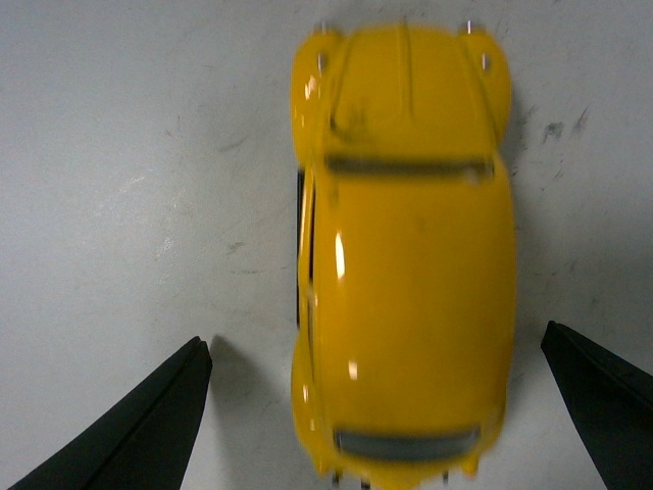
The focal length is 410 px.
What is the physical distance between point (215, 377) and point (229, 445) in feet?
0.063

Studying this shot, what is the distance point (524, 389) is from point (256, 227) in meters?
0.080

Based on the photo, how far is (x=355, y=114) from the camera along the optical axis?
2.88 inches

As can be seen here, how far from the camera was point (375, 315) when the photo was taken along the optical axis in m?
0.070

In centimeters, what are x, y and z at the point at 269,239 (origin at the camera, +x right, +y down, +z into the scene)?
(-1.4, -0.3, 10.1)

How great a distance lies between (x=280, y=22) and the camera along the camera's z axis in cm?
9.7

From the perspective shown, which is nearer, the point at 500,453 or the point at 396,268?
the point at 396,268

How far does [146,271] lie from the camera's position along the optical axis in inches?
4.07

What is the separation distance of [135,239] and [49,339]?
0.037 m

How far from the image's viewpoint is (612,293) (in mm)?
103

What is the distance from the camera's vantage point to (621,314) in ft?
0.340

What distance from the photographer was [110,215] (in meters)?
0.102

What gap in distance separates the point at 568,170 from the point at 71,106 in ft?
0.410

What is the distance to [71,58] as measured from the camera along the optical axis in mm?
98

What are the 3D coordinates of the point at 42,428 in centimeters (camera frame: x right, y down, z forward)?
(-7.8, 4.9, 11.0)

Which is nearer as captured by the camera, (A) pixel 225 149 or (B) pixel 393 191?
(B) pixel 393 191

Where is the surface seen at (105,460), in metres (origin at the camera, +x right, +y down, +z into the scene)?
(-0.034, 0.032, 0.061)

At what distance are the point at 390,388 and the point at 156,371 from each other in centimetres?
4.7

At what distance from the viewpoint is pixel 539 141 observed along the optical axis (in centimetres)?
10.1

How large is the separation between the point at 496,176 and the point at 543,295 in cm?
4.6
